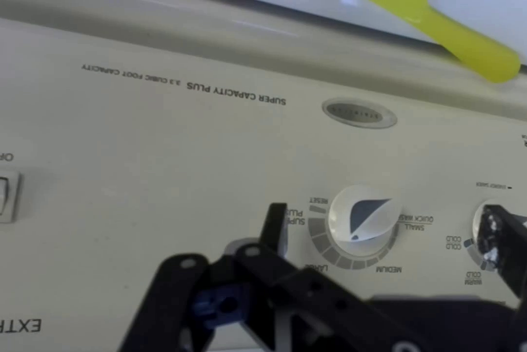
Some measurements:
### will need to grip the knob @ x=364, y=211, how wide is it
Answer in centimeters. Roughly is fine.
4

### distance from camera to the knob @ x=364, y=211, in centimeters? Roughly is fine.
18

